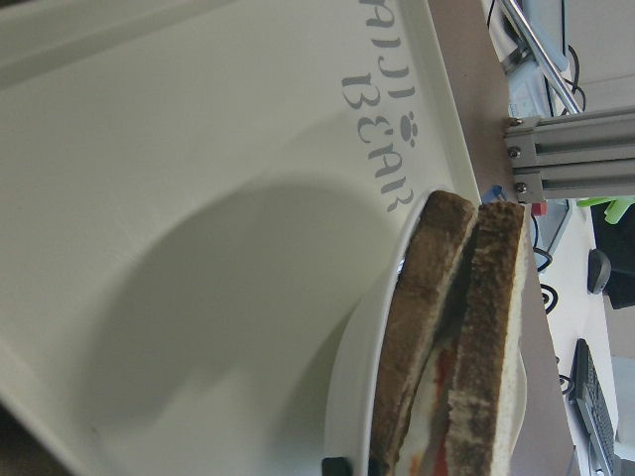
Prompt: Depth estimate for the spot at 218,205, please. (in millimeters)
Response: 169 millimeters

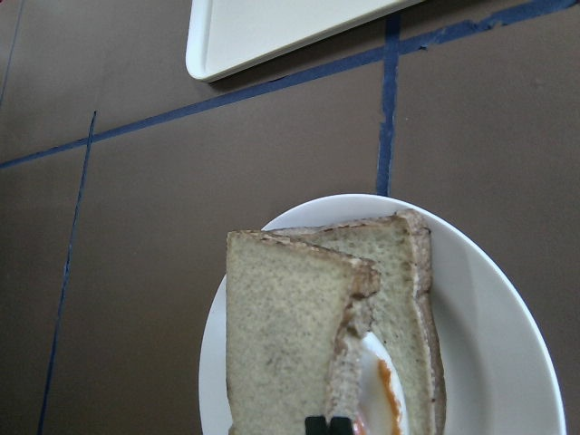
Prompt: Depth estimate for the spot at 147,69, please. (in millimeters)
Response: 460 millimeters

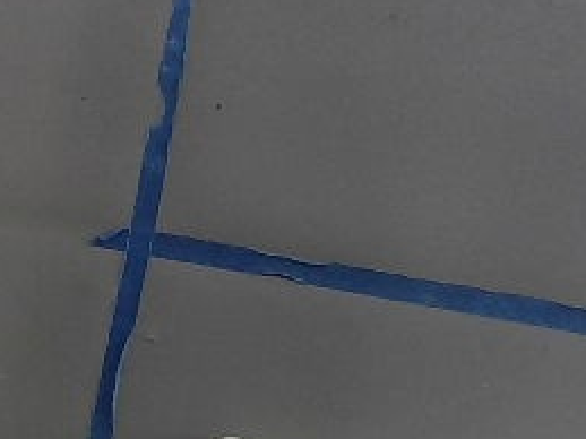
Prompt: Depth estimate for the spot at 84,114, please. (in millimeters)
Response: 422 millimeters

